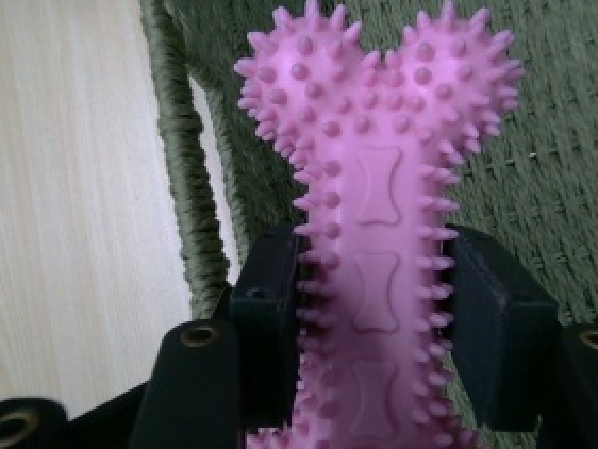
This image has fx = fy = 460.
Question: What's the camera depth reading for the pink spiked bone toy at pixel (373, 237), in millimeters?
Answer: approximately 76 millimetres

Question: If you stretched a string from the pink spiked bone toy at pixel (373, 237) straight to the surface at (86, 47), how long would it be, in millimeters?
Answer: approximately 271 millimetres

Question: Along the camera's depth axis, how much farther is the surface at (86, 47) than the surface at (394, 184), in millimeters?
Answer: approximately 206 millimetres

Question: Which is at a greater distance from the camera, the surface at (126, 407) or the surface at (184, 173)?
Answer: the surface at (184, 173)

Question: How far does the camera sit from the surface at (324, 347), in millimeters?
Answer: approximately 77 millimetres

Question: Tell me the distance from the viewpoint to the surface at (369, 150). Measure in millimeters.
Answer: approximately 76 millimetres

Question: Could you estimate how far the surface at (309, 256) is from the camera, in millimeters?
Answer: approximately 80 millimetres

